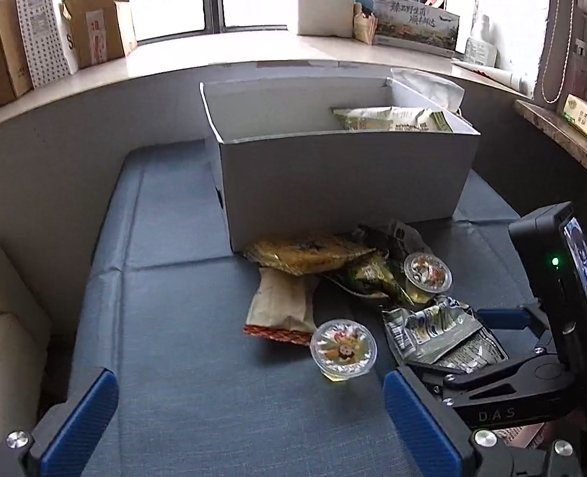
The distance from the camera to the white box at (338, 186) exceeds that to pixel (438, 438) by 9.2 inches.
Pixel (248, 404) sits 8.2 inches from the camera.
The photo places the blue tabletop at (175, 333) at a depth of 9.8 inches.
